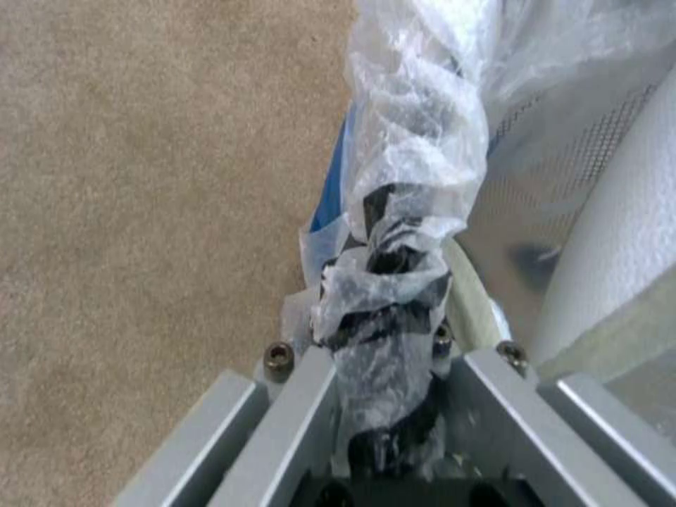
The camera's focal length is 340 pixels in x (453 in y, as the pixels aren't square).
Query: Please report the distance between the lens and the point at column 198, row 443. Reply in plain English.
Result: The point at column 198, row 443 has a depth from the camera of 0.069 m.
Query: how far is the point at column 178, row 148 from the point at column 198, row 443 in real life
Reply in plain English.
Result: A straight line from the point at column 198, row 443 to the point at column 178, row 148 would be 0.349 m long.
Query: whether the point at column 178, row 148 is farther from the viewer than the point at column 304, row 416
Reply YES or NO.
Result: YES.
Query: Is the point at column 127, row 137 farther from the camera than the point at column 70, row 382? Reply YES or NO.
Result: YES.
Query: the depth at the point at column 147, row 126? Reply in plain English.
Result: In camera coordinates, the point at column 147, row 126 has a depth of 0.362 m.
